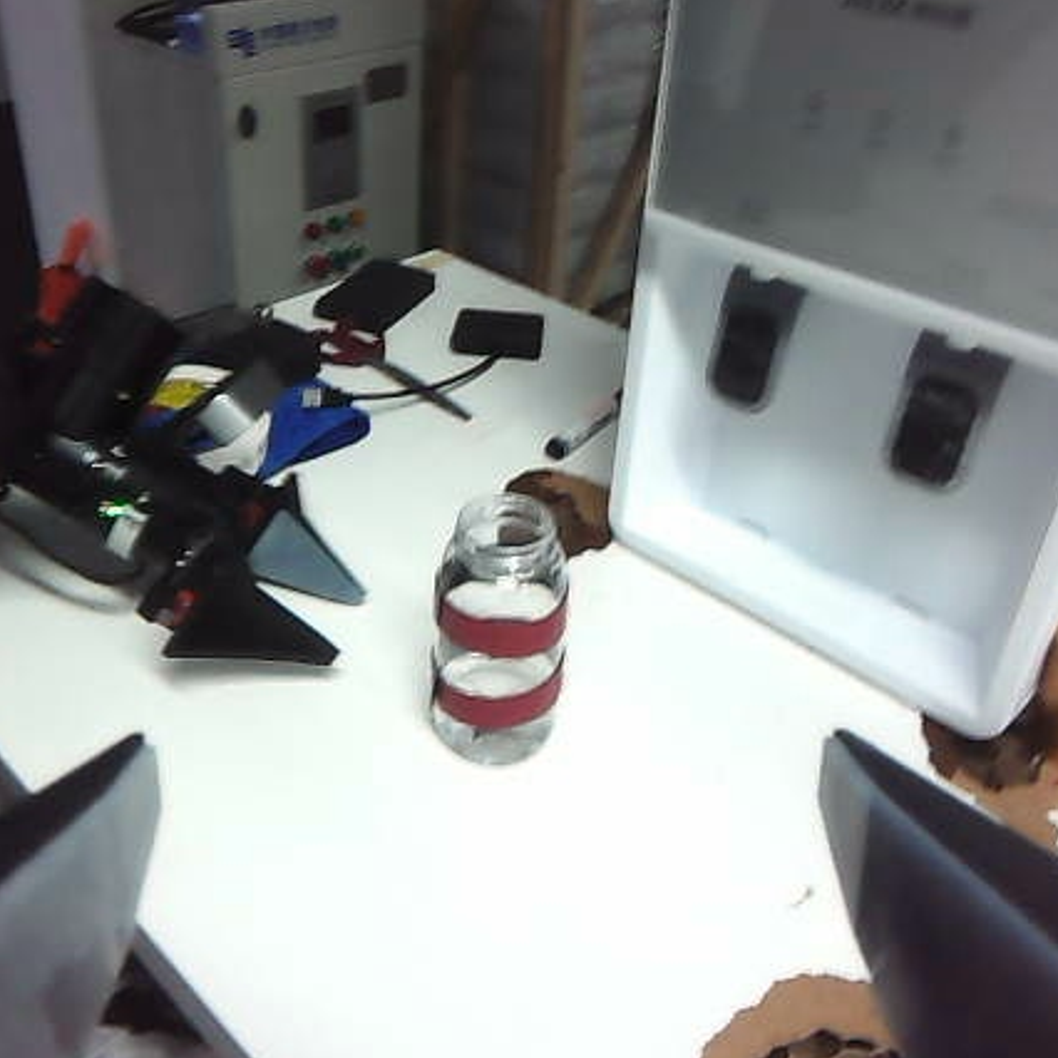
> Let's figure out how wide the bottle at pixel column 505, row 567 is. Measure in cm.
about 5.9 cm
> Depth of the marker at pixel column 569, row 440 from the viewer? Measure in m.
about 0.807 m
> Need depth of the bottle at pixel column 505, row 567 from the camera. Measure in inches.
about 20.0 in
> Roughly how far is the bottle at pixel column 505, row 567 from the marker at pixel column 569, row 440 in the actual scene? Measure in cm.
about 31.0 cm
